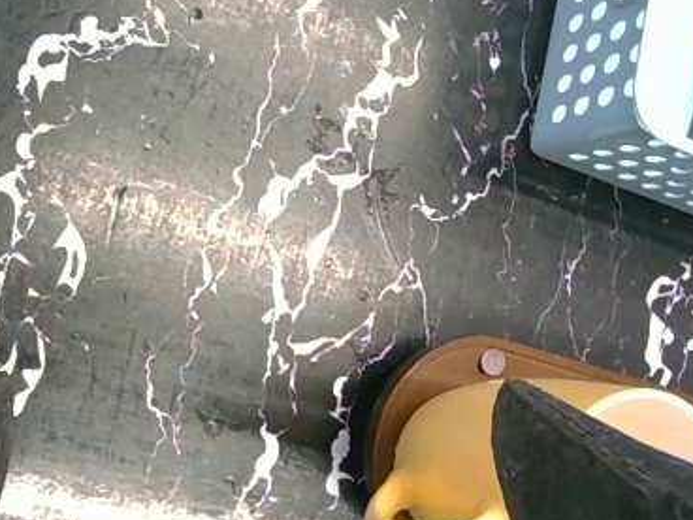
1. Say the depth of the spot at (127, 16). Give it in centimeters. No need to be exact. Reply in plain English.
The distance between the lens and the spot at (127, 16) is 32 centimeters.
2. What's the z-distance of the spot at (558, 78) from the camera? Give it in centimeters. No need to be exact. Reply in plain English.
In this image, the depth of the spot at (558, 78) is roughly 39 centimeters.
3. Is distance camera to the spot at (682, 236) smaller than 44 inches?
yes
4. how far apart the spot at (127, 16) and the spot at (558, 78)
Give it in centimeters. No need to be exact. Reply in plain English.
The spot at (127, 16) and the spot at (558, 78) are 20 centimeters apart.
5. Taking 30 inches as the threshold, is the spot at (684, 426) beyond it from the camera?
no
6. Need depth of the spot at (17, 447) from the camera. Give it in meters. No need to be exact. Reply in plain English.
The range from the camera to the spot at (17, 447) is 0.30 meters.
